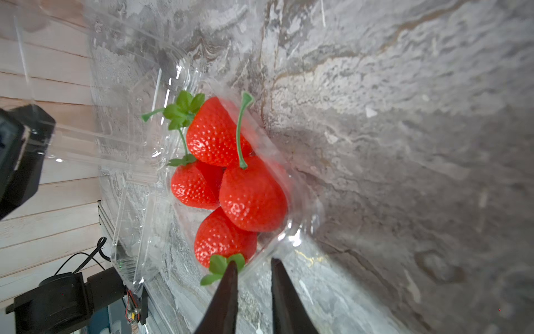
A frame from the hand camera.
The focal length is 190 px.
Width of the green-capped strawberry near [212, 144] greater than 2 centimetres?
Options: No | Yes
Yes
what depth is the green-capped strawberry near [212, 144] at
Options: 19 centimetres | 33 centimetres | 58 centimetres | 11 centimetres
11 centimetres
